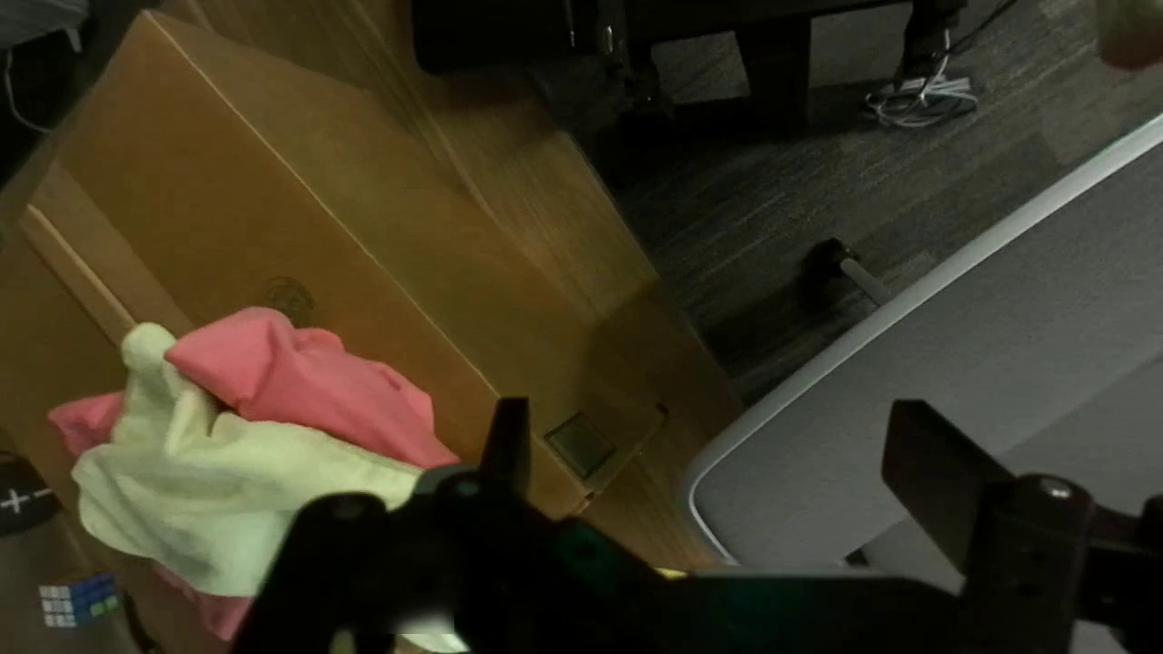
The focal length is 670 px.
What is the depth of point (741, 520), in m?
0.297
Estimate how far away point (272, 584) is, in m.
0.091
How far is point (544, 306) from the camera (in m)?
0.595
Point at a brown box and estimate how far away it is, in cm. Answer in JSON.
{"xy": [240, 192], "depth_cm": 45.4}
